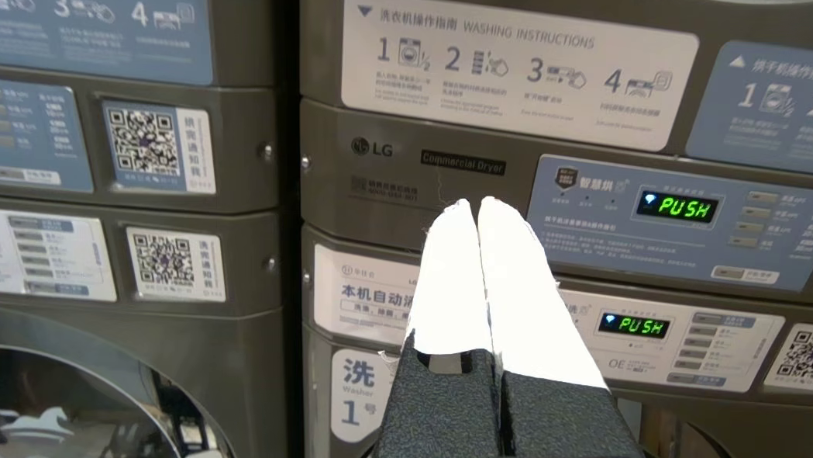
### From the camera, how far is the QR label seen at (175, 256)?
549 mm, roughly.

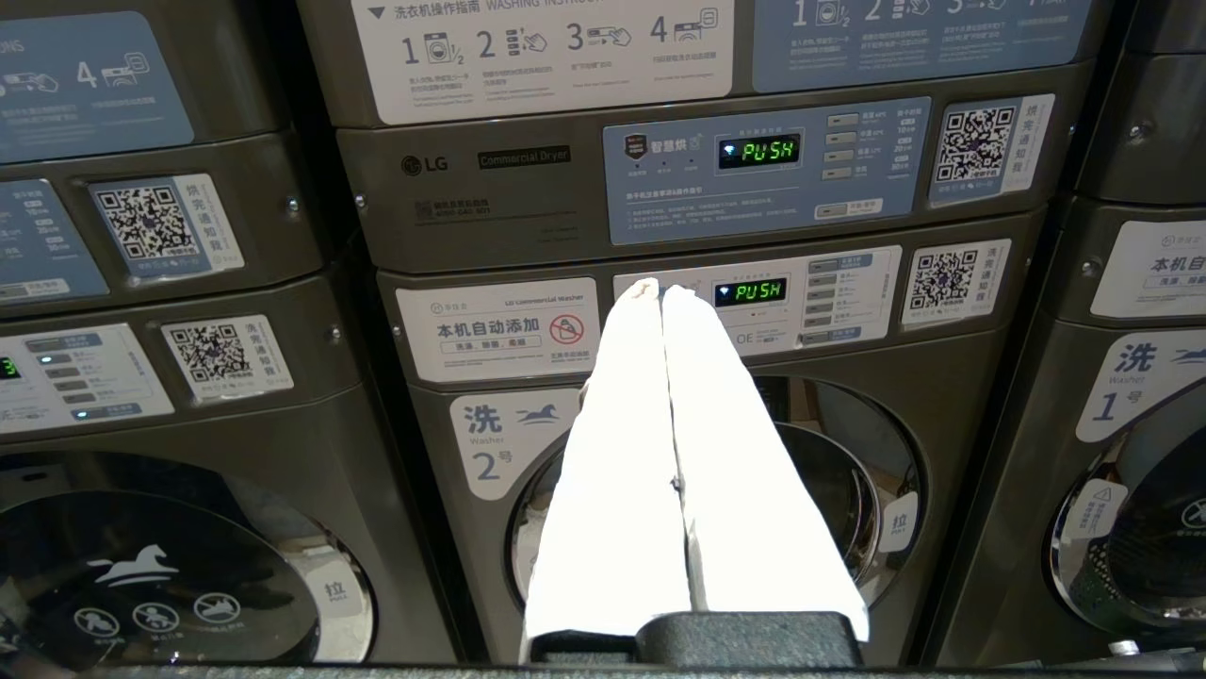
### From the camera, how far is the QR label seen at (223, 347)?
594 mm, roughly.

